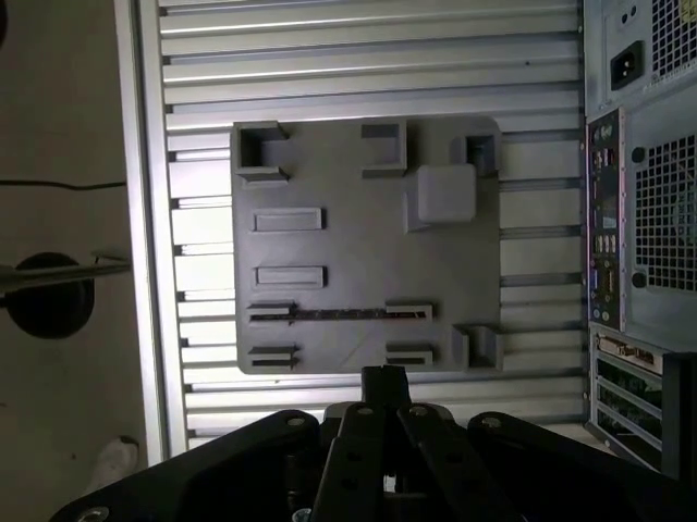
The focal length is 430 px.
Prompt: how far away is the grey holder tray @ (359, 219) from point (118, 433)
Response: 1.190 metres

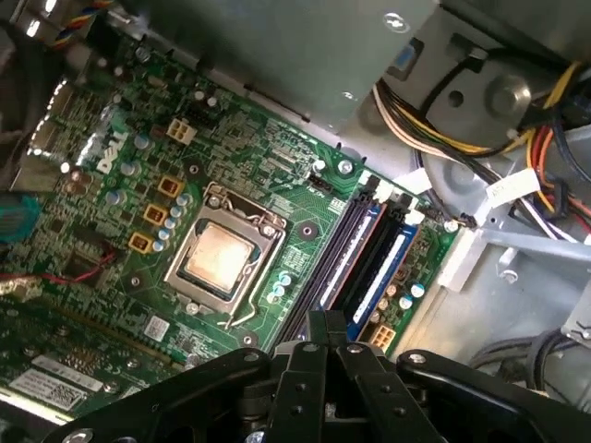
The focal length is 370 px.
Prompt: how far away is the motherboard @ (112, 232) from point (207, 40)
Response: 0.120 metres

